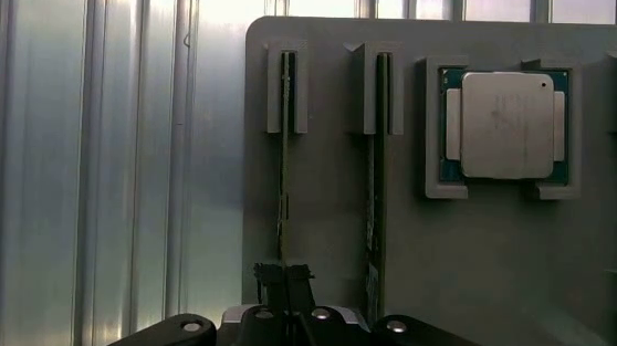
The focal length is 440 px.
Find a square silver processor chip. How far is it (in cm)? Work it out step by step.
Location: (508, 106)
Edges: (507, 72), (507, 178)
Span in pixels = 178 - 72 = 106 px
Real span: about 4.3 cm
Depth = focal length * real span / span in pixels = 440 * 4.3 / 106 = 17.8 cm
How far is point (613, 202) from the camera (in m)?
0.188
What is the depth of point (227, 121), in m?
0.190
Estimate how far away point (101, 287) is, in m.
0.190
